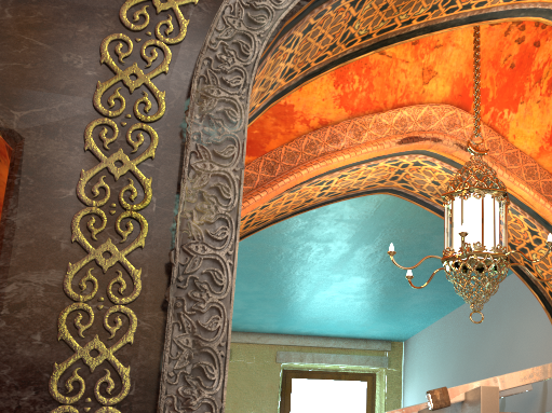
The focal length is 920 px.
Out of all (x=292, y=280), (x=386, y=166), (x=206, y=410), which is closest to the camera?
(x=206, y=410)

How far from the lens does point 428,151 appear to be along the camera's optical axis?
752 cm

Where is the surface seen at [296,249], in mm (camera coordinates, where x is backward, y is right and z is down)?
(-10455, 250, 481)

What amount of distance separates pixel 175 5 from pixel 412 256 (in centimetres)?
712

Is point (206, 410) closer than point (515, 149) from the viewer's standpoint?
Yes

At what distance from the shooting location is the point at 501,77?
738cm

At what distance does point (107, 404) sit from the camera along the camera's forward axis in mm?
3245

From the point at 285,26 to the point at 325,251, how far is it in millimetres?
6722

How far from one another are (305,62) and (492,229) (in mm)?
2075

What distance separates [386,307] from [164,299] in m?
9.71

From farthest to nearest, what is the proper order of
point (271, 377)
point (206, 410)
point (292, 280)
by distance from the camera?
point (271, 377)
point (292, 280)
point (206, 410)

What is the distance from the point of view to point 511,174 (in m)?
7.42

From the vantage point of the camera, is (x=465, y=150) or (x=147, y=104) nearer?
(x=147, y=104)

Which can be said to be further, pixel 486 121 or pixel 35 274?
pixel 486 121

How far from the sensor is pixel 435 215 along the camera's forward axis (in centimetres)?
852

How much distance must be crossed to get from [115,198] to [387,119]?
13.4 feet

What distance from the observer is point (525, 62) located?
7325 mm

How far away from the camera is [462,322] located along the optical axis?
40.9 feet

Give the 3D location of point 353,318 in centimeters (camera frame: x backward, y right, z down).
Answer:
(-1354, 116, 164)

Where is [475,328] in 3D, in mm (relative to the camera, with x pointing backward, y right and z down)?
(-11971, 2646, 1624)

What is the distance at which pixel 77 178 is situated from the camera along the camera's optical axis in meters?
3.50

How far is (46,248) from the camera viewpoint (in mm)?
3395

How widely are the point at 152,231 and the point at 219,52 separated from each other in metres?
0.72
